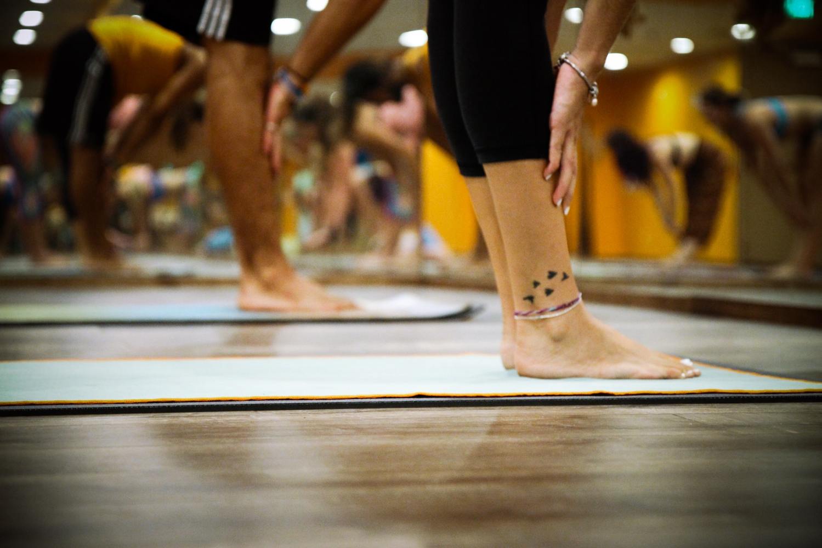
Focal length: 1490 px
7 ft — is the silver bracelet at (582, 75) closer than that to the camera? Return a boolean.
true

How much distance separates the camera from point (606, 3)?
about 5.3 ft

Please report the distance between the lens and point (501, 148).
about 5.3 ft

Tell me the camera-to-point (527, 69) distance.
about 5.3 ft

